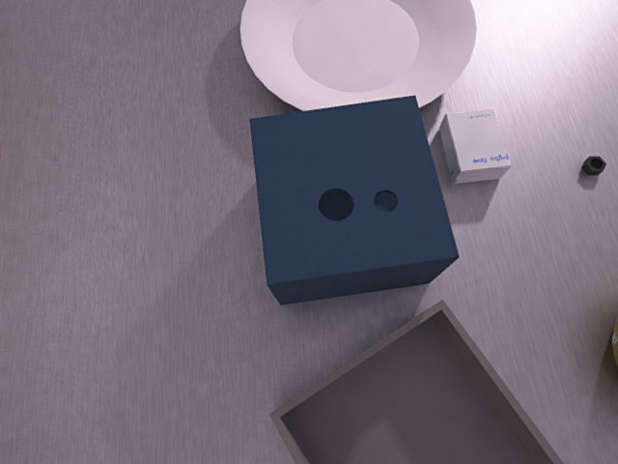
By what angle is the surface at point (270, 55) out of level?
31 deg.
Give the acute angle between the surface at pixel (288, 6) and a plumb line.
65 deg.
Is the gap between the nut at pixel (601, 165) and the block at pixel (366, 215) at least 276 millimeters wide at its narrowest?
No.
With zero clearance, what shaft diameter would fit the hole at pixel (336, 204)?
21 millimeters.
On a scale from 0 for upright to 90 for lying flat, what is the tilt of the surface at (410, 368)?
90 deg.
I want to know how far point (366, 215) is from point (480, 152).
124 millimeters.
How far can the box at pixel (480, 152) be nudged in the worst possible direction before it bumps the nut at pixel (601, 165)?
63 millimeters.
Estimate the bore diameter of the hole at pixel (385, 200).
14 millimeters.
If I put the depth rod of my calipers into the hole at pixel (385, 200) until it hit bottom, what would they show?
4 millimeters.
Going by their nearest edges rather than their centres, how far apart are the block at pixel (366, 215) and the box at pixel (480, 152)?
35 millimeters.
